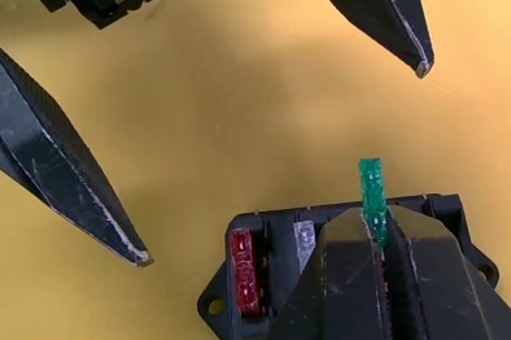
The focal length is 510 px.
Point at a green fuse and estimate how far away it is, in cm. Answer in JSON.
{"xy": [371, 199], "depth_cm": 10.8}
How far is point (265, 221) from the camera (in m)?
0.132
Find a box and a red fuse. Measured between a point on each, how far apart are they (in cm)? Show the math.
Box: at (257, 303), depth ≈ 12.2 cm
Red fuse: at (243, 273), depth ≈ 12.5 cm
Offset across the image ≈ 0.8 cm
Depth offset = 12.5 - 12.2 = 0.3 cm
Straight-line distance = √(offset across the image² + depth offset²) = √(0.8² + 0.3²) = 0.9 cm
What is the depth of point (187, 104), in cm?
17.3
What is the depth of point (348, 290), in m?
0.068
